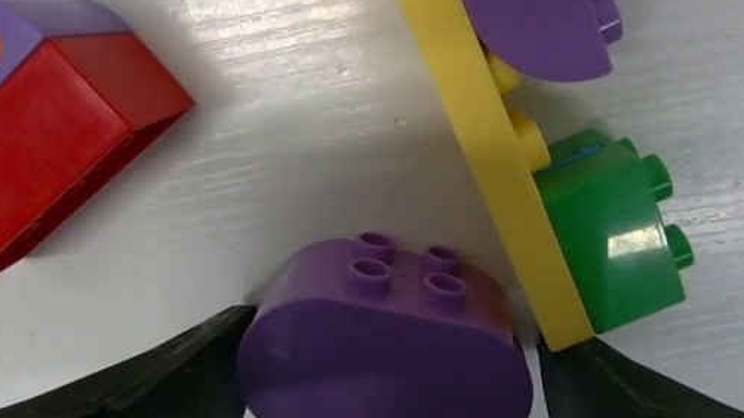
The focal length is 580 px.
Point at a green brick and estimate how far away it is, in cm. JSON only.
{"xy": [611, 231], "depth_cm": 11.1}
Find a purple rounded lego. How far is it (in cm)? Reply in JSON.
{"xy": [386, 372], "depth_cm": 12.0}
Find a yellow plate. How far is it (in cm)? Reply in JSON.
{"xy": [463, 91], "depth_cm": 10.0}
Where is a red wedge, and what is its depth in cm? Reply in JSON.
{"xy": [48, 135], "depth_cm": 10.2}
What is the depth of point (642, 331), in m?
0.153
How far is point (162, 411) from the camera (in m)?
0.097
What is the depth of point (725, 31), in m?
0.124
